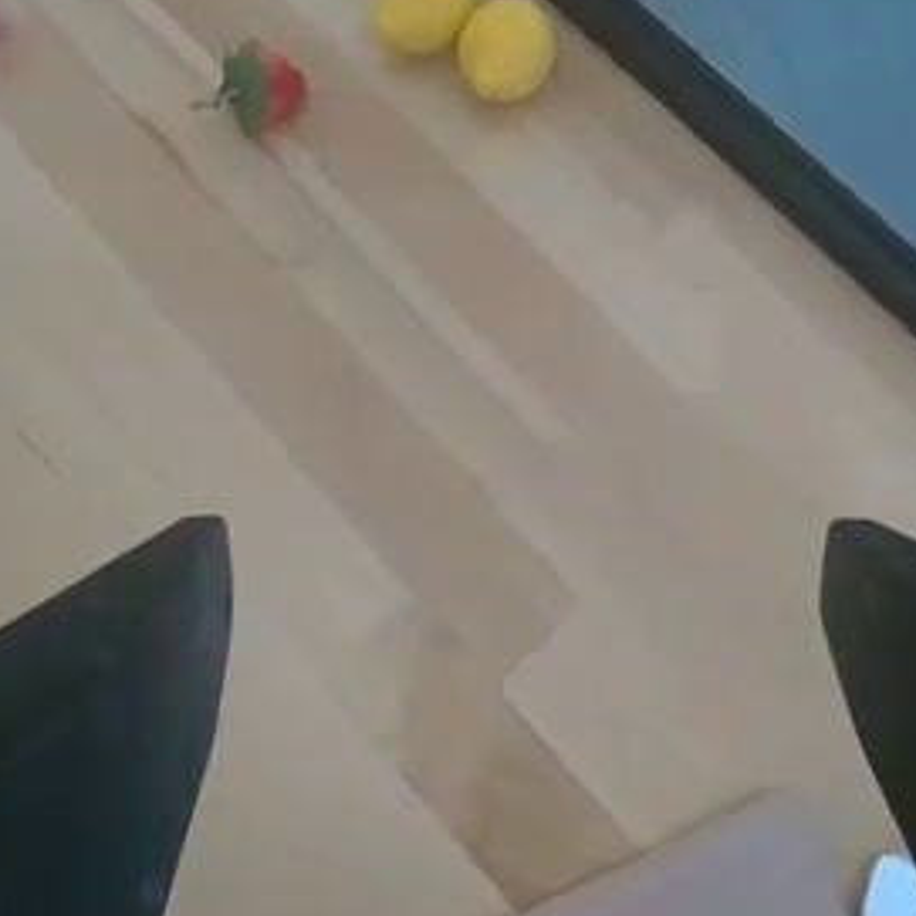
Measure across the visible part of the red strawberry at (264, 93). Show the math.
Actual size ≈ 3.7 cm
Endpoints: (227, 56), (289, 118)
Apparent size = √((289 - 227)² + (118 - 56)²) = 88 px
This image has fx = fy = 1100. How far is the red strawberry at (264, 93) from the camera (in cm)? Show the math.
Distance = focal length · actual size / apparent size = 1100 · 3.7 / 88 = 46.2 cm
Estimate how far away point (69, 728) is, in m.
0.068
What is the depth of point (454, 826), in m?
0.391
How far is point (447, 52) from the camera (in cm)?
52.0
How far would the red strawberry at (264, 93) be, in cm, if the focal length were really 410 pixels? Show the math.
Distance = focal length · actual size / apparent size = 410 · 3.7 / 88 = 17.2 cm
